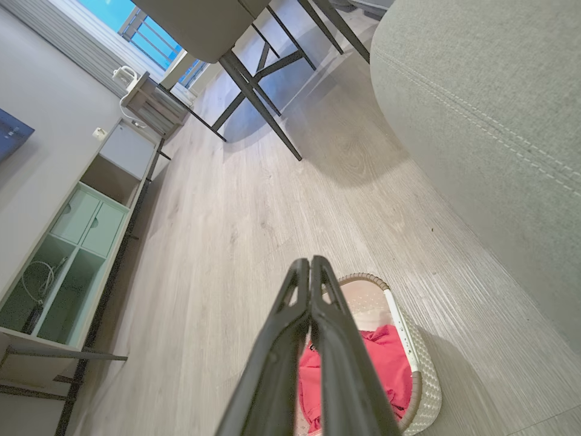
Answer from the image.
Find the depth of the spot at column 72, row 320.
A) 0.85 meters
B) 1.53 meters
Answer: B
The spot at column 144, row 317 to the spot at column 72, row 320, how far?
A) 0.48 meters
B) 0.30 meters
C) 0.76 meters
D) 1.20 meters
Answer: A
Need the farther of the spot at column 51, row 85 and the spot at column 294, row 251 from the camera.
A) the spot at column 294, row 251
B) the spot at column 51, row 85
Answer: B
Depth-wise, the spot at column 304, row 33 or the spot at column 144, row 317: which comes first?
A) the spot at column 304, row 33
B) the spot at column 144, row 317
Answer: B
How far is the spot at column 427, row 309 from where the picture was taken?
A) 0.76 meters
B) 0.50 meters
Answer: B
